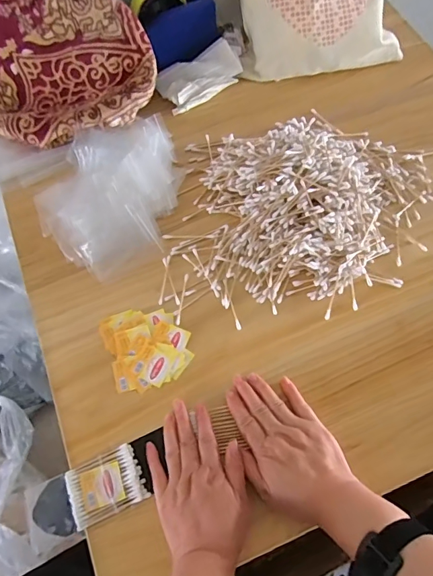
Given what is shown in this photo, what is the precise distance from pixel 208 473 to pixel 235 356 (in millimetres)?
143

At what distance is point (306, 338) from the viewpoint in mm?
551

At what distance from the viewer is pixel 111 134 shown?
64.7 cm

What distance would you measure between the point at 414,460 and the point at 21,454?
60.6 centimetres

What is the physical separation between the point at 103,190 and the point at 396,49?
21.12 inches

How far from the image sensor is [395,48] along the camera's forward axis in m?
0.720

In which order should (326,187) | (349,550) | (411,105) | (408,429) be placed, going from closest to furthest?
(349,550), (408,429), (326,187), (411,105)

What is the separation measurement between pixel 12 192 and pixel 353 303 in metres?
0.506

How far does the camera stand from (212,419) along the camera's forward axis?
0.498 metres

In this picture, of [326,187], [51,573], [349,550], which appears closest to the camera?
[349,550]

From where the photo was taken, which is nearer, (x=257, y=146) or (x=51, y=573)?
(x=51, y=573)

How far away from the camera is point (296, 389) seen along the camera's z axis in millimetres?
513

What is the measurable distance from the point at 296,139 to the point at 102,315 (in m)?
0.367

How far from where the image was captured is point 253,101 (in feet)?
2.378

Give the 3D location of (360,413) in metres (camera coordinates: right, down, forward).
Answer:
(0.176, 0.153, 0.531)

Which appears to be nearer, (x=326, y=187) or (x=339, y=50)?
(x=326, y=187)

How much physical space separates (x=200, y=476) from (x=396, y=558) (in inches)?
7.54

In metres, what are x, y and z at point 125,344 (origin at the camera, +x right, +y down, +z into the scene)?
(-0.112, 0.069, 0.536)

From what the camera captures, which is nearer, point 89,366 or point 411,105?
point 89,366

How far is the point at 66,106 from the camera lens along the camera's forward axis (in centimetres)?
64.7

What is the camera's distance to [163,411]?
1.660 ft

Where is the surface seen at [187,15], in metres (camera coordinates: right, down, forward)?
(-0.046, -0.432, 0.686)

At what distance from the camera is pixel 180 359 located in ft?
1.753
